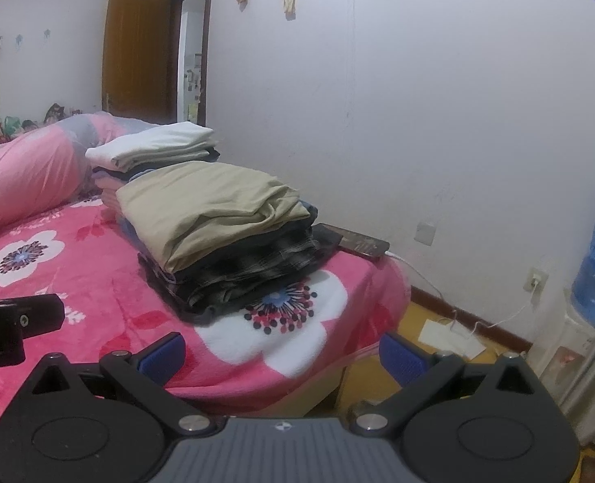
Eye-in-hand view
### Is the surface at column 311, row 61 at less than 0.8 m from the camera?
[A] No
[B] Yes
A

### Is the surface at column 300, row 78 at less than 0.79 m from the camera?
[A] Yes
[B] No
B

### Is the surface at column 316, row 438 at less than 0.069 m from the camera?
[A] No
[B] Yes
B

